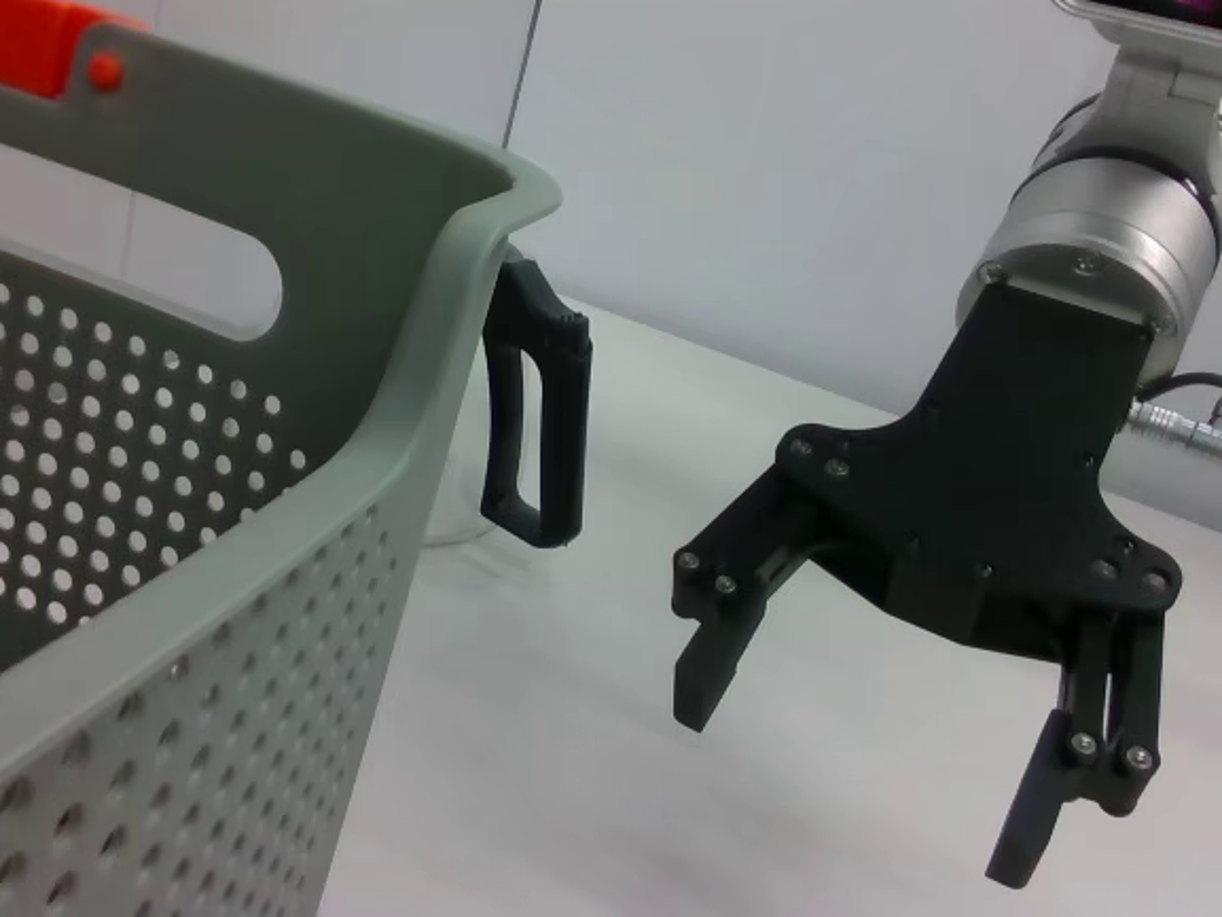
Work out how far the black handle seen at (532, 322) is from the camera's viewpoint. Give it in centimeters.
46.9 centimeters

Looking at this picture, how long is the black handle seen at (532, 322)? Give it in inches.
4.2 inches

